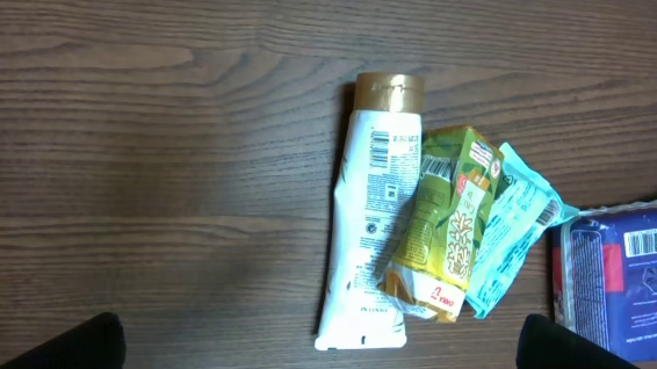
Input: Does the white barcode at (648, 243) appear on the right-hand side relative to the gripper? Write 1 for yes and 0 for no.
Output: 1
Input: How far forward of the tool tip is the white barcode at (648, 243), along the tool axis? Reply in plain English.
Output: Around 0.176 meters to go.
